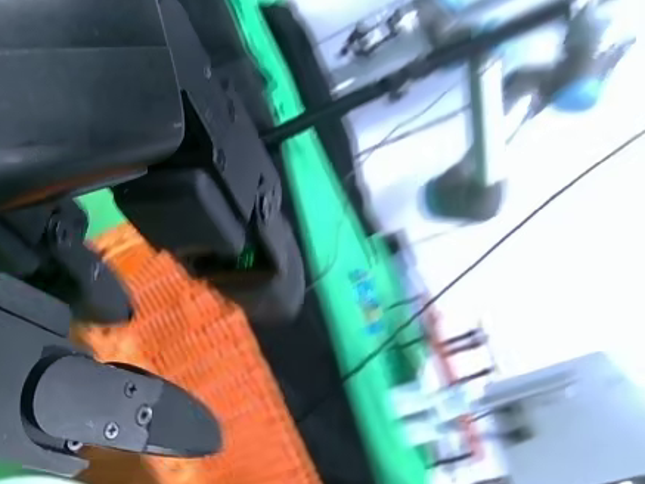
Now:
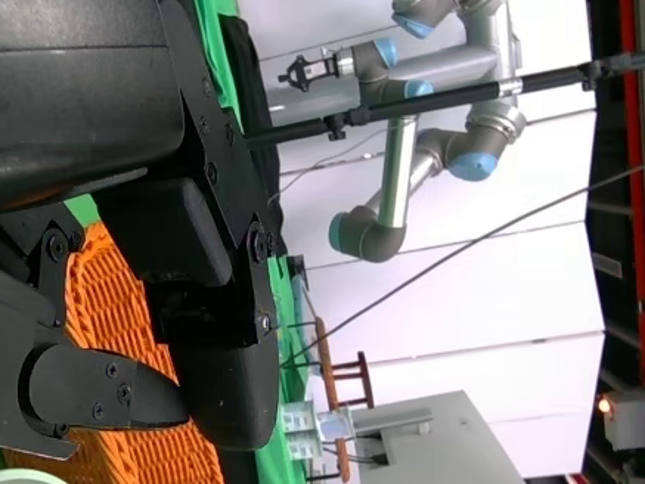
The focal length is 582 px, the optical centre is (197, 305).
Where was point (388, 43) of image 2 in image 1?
out of view
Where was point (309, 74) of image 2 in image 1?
[373, 39]
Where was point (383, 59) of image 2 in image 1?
[450, 4]
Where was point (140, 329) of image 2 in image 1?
[198, 328]
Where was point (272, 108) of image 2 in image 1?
[340, 84]
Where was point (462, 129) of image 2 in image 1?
[559, 57]
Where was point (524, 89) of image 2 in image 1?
out of view
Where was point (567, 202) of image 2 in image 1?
out of view
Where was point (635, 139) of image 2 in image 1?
out of view
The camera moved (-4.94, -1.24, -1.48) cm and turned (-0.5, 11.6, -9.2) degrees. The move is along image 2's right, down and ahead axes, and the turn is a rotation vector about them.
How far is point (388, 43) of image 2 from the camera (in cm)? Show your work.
In image 1: out of view, so can't triangulate
Depth ≈ 132.5 cm
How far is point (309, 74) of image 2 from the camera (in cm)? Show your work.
In image 1: (373, 39)
Lens distortion: small
With the camera's turn undone = (373, 39) rotated by (0.5, -11.6, 9.2) degrees = (289, 66)
Shift in x = 289 − 309 = -20 px
Pixels from centre = 289 − 197 = 92 px
Depth = (focal length × move right − pixels from centre × move ahead) ÷ shift = (582 × (-4.94) − 92 × (-1.48)) ÷ (-20) = (-2875.08 − (-136.16)) ÷ (-20) = -2738.92 ÷ (-20) = 136.9 cm
